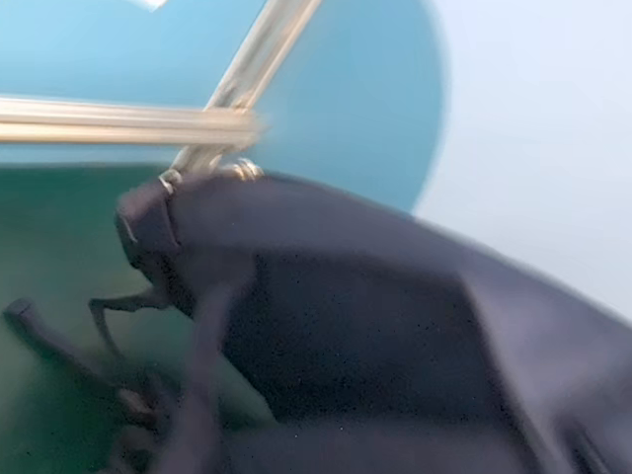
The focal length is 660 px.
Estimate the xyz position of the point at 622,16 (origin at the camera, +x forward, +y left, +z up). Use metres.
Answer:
(0.620, -0.221, 0.162)

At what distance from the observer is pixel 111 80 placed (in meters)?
0.65

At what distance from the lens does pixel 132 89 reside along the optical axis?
2.226 feet

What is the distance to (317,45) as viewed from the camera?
754 millimetres

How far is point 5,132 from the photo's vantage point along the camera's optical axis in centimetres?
52.6

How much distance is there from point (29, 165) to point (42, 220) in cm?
7.2

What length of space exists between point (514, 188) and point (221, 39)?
1.017 feet

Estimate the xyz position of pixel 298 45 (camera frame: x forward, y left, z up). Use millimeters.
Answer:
(762, 24, 197)

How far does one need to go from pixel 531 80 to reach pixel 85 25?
0.39m

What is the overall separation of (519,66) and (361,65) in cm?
14.4

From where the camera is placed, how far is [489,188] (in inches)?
27.57

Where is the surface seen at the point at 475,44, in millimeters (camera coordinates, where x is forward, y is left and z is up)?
(680, -132, 164)

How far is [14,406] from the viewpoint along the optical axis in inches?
16.67

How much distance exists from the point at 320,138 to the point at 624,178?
0.890 feet

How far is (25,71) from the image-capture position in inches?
22.26

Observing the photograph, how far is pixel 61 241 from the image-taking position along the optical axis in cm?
55.9

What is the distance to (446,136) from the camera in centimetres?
71.0
